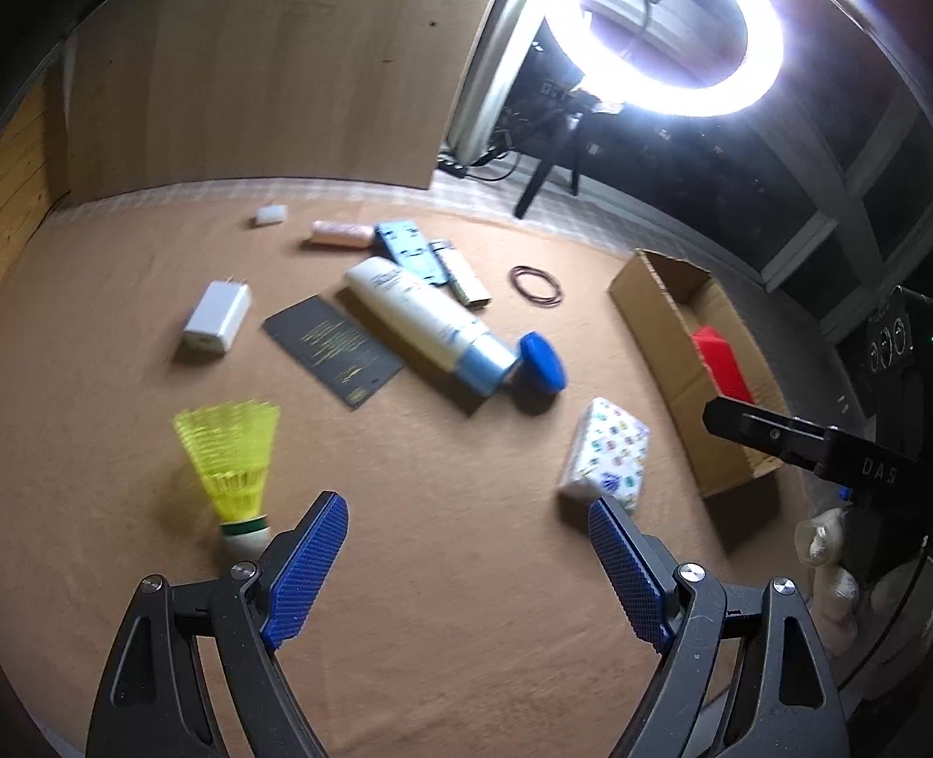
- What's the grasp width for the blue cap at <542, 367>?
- 5 centimetres
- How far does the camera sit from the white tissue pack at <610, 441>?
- 23 centimetres
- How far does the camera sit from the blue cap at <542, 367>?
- 25 centimetres
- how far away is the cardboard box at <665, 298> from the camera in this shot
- 29 centimetres
